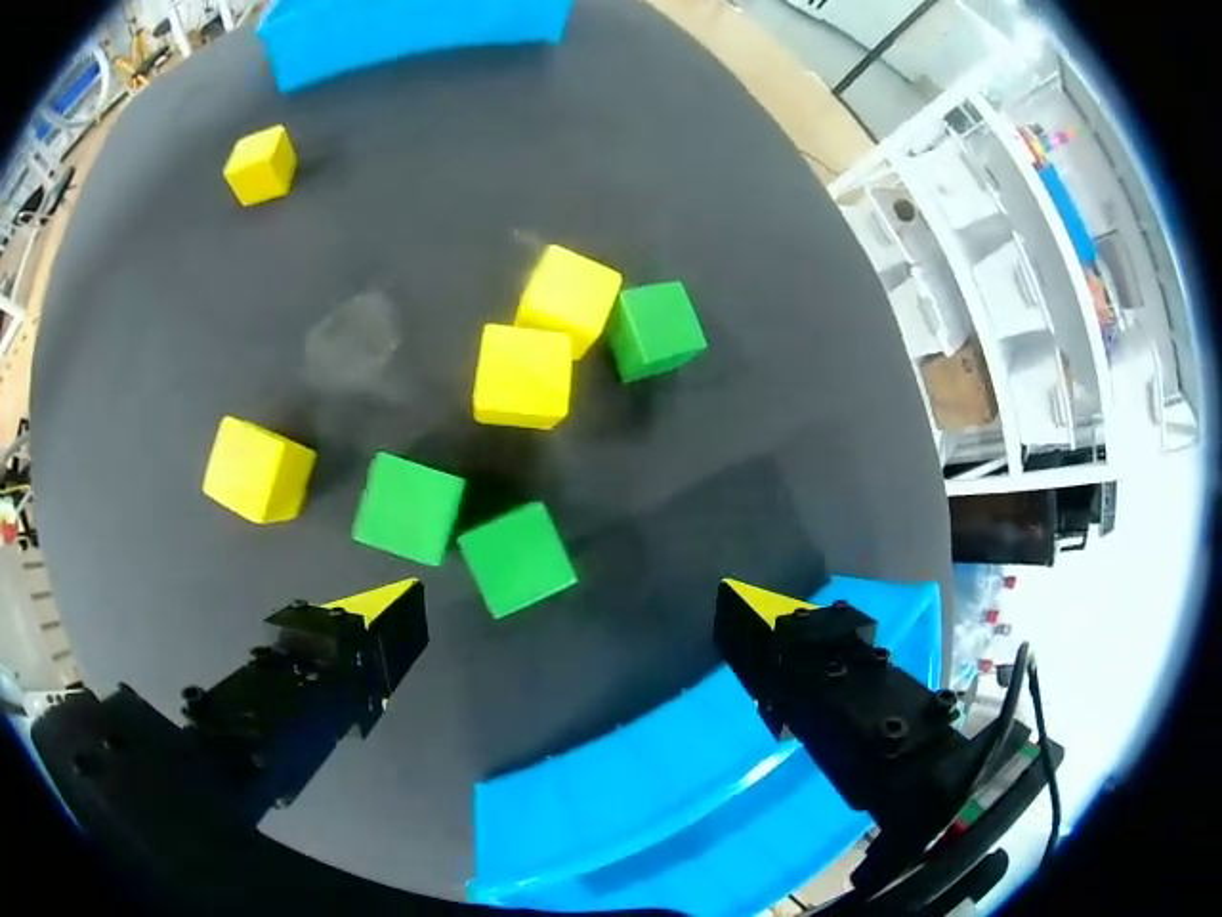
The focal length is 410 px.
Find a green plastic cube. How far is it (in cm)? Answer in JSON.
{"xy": [516, 556], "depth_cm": 11.9}
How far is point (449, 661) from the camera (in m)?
0.14
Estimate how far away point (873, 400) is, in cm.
20.0
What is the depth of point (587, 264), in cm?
13.5
